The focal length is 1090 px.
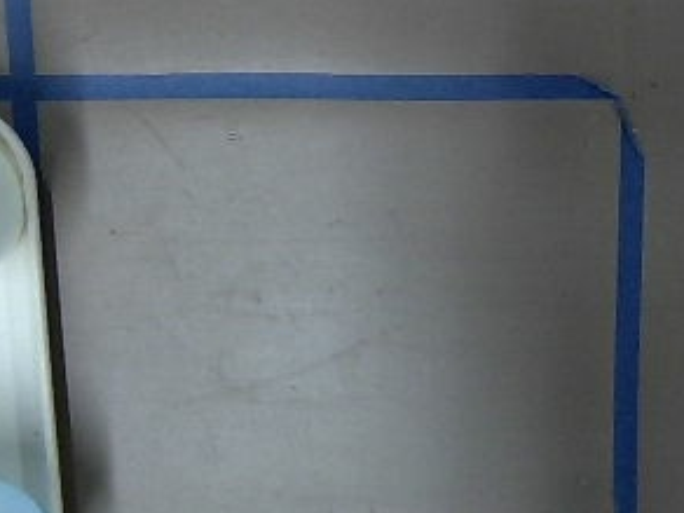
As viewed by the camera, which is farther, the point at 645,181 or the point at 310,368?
the point at 310,368

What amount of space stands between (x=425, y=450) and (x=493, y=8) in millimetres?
184

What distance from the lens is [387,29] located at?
16.56 inches

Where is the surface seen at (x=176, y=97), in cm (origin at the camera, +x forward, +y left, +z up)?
(43.5, 6.5, 6.3)

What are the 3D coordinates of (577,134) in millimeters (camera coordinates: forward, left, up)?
(422, -93, 48)

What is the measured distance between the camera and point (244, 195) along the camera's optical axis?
1.448 feet

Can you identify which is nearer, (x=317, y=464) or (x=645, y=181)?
(x=645, y=181)

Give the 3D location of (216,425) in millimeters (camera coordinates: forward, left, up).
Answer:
(464, 51, -70)

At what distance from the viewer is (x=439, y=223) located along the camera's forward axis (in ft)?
1.429

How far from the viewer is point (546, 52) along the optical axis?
416 mm

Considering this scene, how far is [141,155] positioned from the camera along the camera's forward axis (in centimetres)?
44.2

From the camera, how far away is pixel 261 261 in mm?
447

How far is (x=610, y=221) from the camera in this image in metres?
0.428

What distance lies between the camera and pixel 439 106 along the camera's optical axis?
0.425m

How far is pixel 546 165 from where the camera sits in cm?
42.6

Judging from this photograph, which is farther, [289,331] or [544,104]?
[289,331]

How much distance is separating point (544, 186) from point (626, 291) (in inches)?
2.17

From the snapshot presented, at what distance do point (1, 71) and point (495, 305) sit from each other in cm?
21.8

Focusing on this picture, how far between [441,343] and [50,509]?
0.179 meters

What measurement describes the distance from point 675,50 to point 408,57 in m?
0.105

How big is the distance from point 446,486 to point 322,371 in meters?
0.071
